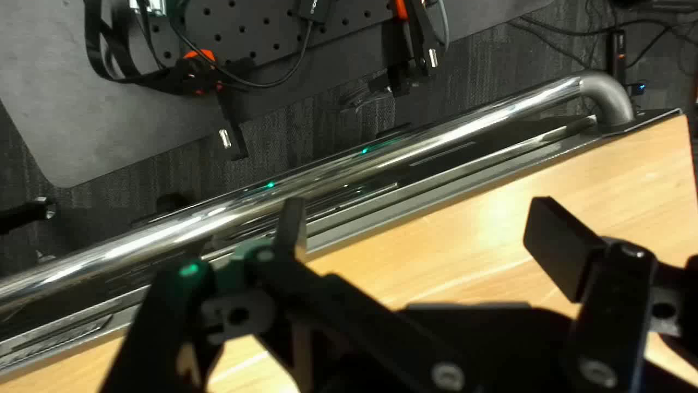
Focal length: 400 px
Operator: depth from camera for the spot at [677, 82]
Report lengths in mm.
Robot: 1296 mm.
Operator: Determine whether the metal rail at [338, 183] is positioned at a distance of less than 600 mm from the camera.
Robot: Yes.
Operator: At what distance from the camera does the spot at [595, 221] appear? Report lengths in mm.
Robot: 364 mm.
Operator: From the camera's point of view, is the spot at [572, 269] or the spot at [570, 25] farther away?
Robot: The spot at [570, 25].
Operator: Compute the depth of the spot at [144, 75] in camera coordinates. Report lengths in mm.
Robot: 355 mm.
